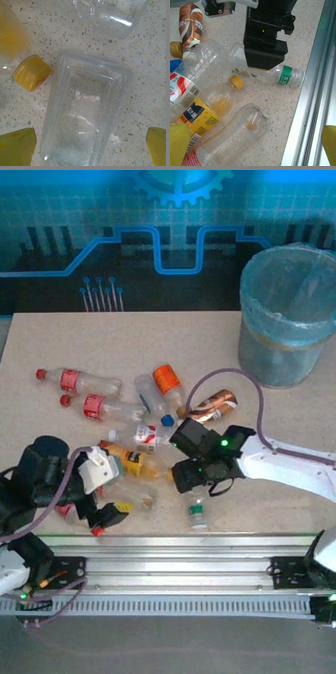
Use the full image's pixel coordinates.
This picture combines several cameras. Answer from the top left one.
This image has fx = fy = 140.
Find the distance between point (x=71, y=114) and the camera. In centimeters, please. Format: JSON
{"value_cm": 16}

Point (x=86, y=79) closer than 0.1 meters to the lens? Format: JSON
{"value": false}

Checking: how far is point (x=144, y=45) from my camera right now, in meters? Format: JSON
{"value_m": 0.14}

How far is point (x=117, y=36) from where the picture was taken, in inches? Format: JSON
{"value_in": 6}

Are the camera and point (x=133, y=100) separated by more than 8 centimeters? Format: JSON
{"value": true}

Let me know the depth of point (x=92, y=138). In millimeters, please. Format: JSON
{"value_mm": 162}

